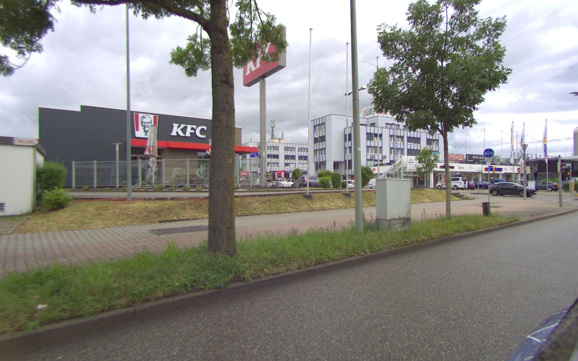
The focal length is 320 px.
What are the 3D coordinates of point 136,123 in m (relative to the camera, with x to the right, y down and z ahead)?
(-11.47, -4.14, 23.60)

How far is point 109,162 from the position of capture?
22635 millimetres

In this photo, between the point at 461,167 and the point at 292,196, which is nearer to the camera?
the point at 292,196

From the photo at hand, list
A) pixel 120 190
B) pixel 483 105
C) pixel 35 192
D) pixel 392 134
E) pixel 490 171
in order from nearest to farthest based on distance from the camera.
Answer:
pixel 483 105 → pixel 35 192 → pixel 120 190 → pixel 490 171 → pixel 392 134

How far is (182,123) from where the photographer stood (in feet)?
83.5

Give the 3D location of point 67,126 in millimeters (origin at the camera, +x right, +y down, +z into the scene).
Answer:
(-15071, -3538, 21235)

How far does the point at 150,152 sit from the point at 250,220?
13697 mm

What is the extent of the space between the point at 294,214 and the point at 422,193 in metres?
13.3

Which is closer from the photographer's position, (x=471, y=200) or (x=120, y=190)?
(x=120, y=190)

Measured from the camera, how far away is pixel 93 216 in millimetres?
9838

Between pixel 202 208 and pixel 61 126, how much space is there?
51.8ft

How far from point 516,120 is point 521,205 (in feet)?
121

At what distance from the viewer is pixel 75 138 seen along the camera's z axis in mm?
21510

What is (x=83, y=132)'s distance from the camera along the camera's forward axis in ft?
71.5

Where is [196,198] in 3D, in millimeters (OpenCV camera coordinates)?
(-3608, 694, 12334)

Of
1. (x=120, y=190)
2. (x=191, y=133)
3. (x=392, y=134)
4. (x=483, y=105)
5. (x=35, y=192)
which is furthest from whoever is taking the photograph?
(x=392, y=134)

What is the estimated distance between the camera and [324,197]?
1646 centimetres

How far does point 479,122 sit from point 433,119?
5.47 feet

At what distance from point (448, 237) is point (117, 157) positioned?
62.6 ft

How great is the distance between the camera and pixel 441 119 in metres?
10.5

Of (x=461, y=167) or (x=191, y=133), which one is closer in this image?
(x=191, y=133)

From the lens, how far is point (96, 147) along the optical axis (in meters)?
22.2

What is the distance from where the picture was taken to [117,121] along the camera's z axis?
2295cm
